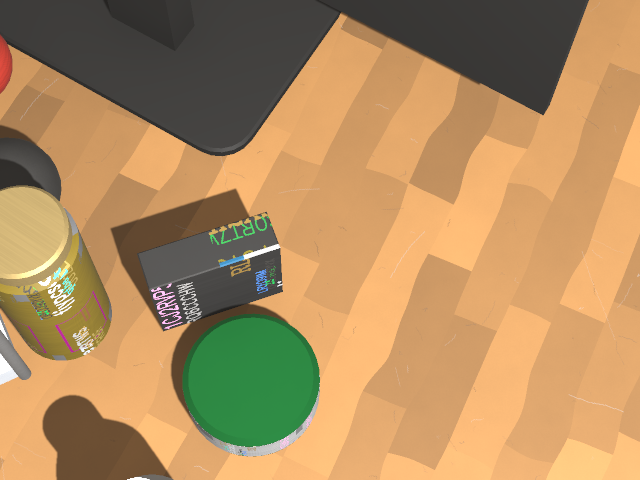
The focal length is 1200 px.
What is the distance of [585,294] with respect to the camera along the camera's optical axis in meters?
0.796

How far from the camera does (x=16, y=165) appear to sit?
0.758 metres

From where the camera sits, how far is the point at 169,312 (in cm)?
75.6

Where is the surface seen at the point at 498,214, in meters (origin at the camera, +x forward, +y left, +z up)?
(0.818, -0.122, 0.017)

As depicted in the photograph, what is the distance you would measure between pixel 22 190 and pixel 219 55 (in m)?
0.239

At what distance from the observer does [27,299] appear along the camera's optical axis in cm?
66.4

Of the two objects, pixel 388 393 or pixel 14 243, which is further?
pixel 388 393

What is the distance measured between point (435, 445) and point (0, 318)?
0.291 meters

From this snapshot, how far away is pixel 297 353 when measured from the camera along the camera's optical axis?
0.742 metres

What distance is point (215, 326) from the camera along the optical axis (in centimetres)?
75.1

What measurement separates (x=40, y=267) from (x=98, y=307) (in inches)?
3.99

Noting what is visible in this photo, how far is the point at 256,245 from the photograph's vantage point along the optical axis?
2.374ft

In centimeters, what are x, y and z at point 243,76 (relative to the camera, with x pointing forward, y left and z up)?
(84.7, 5.4, 11.6)

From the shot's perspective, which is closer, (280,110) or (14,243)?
(14,243)

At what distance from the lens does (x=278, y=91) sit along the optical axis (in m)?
0.843

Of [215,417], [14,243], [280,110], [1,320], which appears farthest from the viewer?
[280,110]

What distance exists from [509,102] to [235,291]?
0.246 meters

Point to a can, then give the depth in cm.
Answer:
(251, 384), 73.4 cm
